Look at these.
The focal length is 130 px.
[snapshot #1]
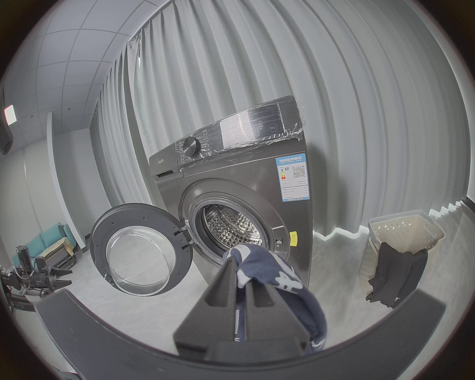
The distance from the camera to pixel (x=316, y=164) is 74.3 cm.
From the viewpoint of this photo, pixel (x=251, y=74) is 67.9 cm away.
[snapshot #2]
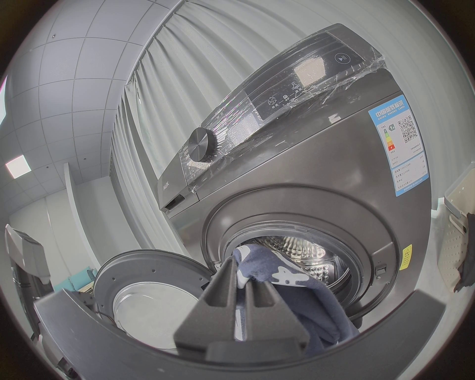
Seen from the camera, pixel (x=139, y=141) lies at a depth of 122.9 cm.
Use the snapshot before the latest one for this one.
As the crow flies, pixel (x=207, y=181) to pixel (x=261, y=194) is 17.3 cm.
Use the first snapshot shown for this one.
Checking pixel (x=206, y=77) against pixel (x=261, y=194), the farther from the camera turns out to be pixel (x=206, y=77).
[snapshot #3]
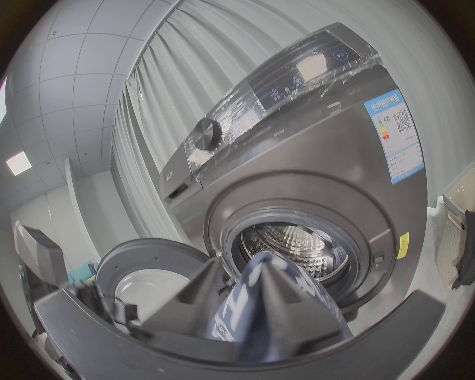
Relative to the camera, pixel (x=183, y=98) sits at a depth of 87.9 cm.
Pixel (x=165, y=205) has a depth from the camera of 122.4 cm.
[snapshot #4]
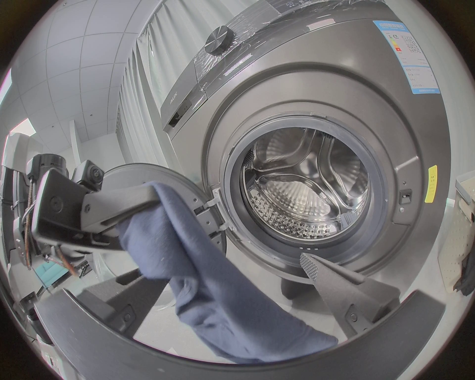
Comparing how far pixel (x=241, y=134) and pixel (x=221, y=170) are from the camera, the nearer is pixel (x=241, y=134).
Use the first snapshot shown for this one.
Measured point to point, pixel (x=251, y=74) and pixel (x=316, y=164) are 73.8 cm apart.
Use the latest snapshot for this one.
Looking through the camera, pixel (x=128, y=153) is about 213.6 cm away.
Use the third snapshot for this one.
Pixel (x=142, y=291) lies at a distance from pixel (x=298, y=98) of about 53.4 cm.
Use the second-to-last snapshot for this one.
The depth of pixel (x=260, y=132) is 17.5 cm.
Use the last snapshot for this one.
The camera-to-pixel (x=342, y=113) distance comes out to 12.4 cm.
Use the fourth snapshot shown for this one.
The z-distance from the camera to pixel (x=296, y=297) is 32.5 cm.
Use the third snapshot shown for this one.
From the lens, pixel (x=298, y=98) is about 13.1 cm away.
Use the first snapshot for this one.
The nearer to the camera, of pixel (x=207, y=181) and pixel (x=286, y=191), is pixel (x=286, y=191).
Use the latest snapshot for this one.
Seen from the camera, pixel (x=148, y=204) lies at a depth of 7.4 cm.
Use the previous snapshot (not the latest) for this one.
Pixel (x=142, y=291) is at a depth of 24.2 cm.
